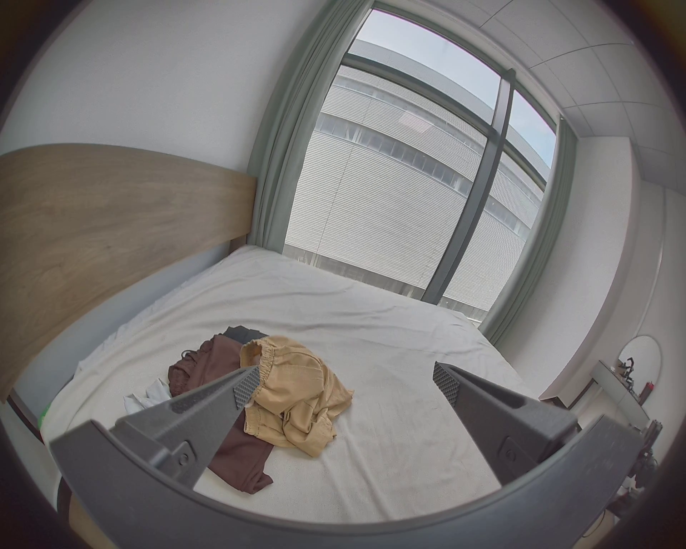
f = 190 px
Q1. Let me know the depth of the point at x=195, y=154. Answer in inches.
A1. 22.0 inches

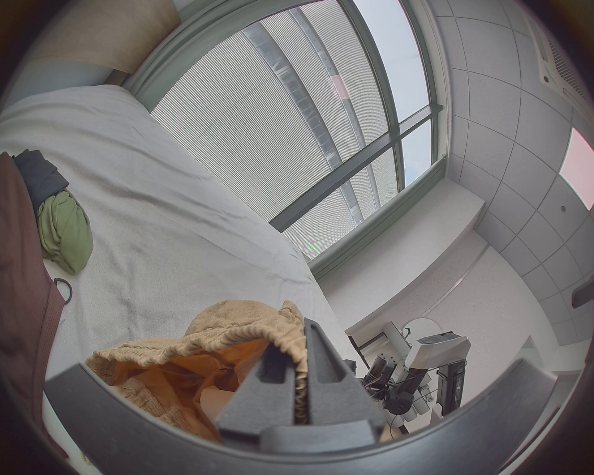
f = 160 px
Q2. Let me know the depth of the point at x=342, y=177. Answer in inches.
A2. 55.9 inches

